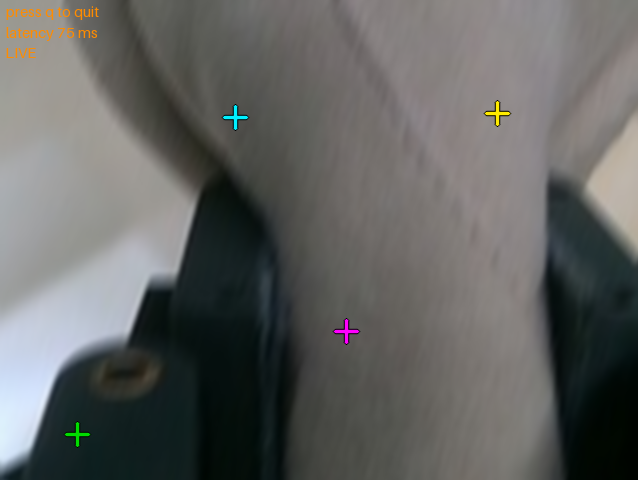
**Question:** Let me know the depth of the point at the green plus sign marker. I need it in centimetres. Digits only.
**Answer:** 6.7

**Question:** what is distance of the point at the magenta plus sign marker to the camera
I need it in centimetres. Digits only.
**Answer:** 8.7

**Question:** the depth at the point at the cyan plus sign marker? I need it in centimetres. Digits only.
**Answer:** 9.5

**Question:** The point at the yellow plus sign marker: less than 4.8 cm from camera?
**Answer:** no

